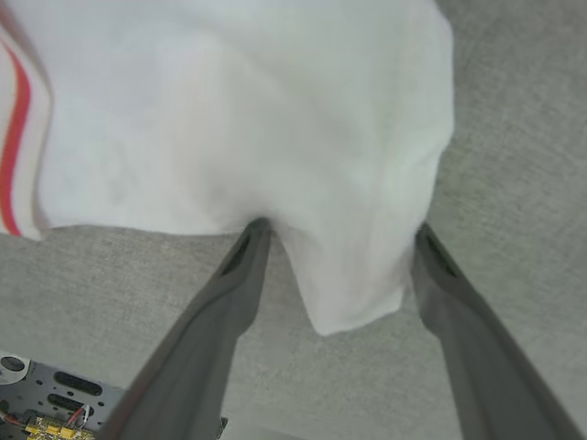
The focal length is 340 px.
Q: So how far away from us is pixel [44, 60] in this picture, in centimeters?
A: 8.6 cm
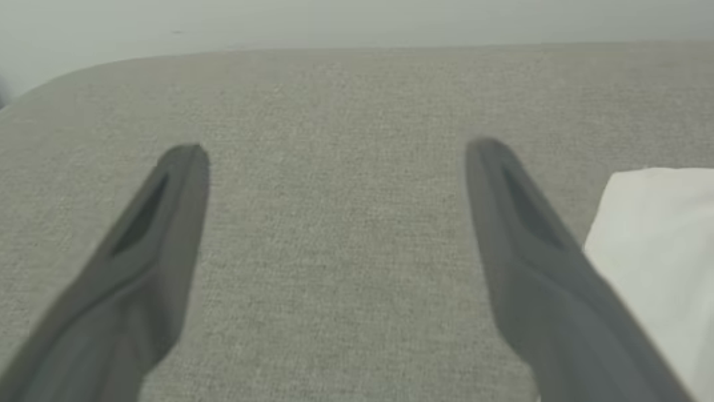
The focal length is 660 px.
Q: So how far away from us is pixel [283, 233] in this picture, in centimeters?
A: 29.7 cm
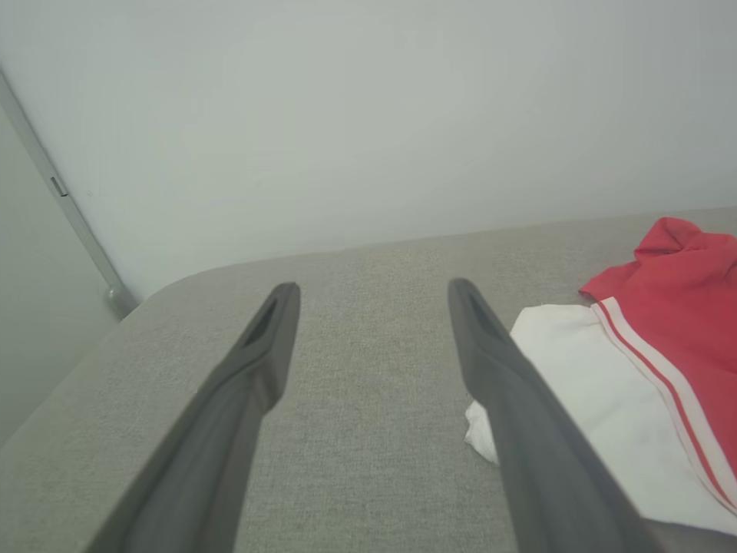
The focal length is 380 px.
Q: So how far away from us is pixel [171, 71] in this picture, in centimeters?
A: 56.8 cm
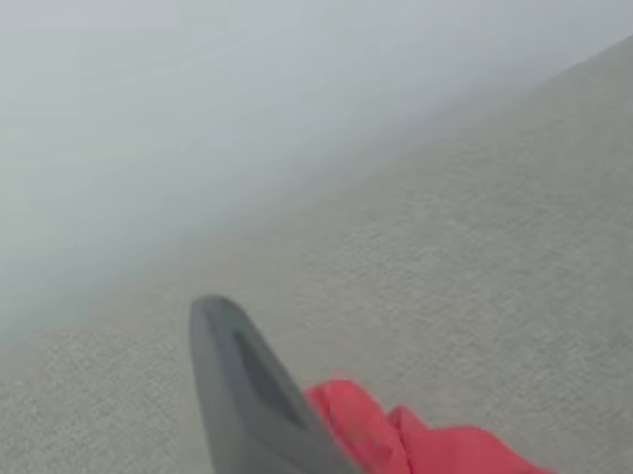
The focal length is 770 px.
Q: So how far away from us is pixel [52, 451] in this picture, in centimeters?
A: 32.0 cm
